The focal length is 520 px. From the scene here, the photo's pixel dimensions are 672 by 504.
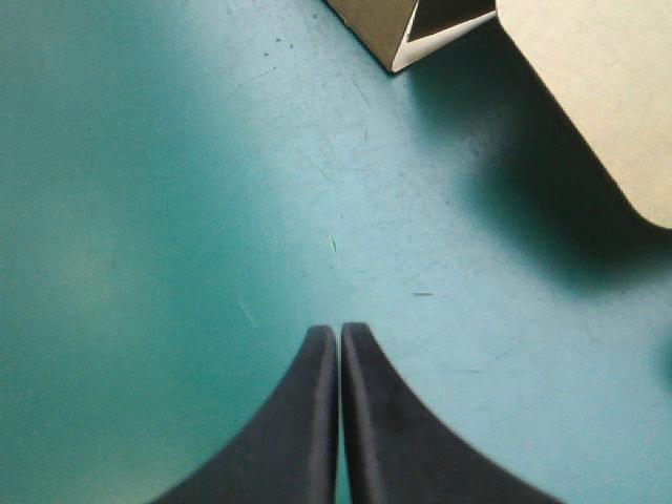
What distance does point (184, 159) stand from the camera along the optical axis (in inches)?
11.57

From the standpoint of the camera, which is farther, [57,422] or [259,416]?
[57,422]

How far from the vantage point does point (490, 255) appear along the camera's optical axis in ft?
0.834

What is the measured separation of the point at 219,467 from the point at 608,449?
206 millimetres

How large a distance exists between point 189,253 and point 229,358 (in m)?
0.060

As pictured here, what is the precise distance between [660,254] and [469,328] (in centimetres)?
9.7

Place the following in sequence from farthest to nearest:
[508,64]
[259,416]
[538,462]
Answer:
[508,64] > [538,462] > [259,416]

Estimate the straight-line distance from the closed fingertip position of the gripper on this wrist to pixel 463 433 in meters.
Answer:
0.131

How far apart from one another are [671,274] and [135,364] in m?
0.255

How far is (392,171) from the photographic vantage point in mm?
278

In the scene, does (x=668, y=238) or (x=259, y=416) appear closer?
(x=259, y=416)

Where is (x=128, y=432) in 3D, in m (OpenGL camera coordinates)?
(-0.092, -0.094, -0.238)

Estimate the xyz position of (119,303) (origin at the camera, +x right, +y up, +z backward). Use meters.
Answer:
(-0.107, -0.039, -0.263)

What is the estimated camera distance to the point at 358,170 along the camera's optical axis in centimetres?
28.0

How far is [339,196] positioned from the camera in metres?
0.275

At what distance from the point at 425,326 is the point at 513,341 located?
0.040 meters

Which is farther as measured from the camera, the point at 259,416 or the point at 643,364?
the point at 643,364

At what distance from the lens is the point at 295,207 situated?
0.901 ft

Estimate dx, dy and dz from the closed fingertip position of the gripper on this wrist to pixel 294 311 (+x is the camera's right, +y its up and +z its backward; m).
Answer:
(-0.020, -0.010, -0.132)

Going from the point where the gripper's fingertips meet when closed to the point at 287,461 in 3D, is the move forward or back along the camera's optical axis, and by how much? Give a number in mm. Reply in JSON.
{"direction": "back", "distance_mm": 53}

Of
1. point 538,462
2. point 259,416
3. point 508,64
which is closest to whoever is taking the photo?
point 259,416

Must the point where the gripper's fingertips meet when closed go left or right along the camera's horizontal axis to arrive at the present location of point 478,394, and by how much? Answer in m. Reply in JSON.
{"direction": "right", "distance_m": 0.063}

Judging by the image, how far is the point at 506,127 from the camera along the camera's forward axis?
11.12 inches

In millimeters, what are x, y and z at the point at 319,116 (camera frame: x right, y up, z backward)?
(-7, 63, -297)

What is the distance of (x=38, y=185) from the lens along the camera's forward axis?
29.6 cm

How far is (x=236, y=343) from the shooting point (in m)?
0.249

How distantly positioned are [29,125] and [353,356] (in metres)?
0.296
